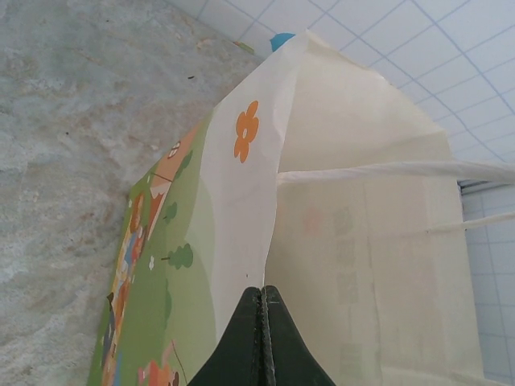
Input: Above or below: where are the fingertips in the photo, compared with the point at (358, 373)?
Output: above
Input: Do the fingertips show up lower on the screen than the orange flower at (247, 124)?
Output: yes
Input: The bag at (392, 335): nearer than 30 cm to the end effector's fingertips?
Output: yes
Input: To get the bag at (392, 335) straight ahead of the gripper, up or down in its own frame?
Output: down
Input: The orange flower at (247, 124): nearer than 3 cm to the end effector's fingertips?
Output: no
